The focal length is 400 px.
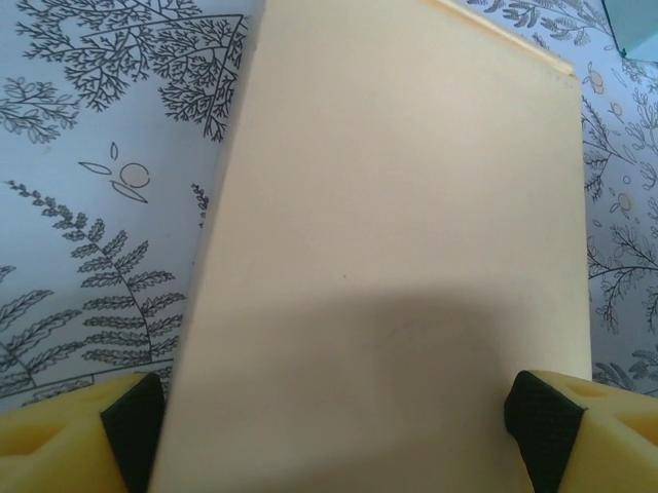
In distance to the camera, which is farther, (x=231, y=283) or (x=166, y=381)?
(x=166, y=381)

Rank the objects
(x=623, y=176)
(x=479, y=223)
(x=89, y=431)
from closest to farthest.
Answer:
(x=89, y=431) → (x=479, y=223) → (x=623, y=176)

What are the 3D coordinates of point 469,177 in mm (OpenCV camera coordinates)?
(35, -18, 101)

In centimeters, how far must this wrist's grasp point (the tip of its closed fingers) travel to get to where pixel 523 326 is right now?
4.8

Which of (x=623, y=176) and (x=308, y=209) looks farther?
(x=623, y=176)

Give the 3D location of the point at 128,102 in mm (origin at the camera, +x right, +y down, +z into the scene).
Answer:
(-58, -41, 113)

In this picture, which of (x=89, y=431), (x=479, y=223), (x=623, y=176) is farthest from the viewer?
(x=623, y=176)

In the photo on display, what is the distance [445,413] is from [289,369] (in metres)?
0.04

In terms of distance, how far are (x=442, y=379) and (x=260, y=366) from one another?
4.1cm

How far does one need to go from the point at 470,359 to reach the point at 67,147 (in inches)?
4.53

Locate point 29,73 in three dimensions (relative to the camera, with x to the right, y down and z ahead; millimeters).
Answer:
(-80, -46, 105)

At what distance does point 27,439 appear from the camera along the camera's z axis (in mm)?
71

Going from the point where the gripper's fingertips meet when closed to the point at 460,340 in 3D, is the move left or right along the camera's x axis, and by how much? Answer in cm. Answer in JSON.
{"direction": "right", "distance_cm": 2.7}

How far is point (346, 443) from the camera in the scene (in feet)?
0.25

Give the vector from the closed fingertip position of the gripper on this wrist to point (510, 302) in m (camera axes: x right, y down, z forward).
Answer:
(0.042, -0.021, 0.005)

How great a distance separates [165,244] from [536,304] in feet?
0.33

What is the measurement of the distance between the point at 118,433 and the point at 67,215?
0.06 m

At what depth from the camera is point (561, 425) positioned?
76 millimetres

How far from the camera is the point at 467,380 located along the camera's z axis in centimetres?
9.0

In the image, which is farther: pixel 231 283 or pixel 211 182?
pixel 211 182

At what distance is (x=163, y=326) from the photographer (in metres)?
0.10

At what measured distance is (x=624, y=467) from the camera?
6.0 cm

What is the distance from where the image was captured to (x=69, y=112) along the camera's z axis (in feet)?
0.35

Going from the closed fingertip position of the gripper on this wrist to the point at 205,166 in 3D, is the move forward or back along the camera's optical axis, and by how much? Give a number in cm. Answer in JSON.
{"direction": "forward", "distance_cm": 2.5}

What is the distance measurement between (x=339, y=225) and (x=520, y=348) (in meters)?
0.06

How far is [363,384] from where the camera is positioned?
3.16 inches

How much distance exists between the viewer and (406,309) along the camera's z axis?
3.43 inches
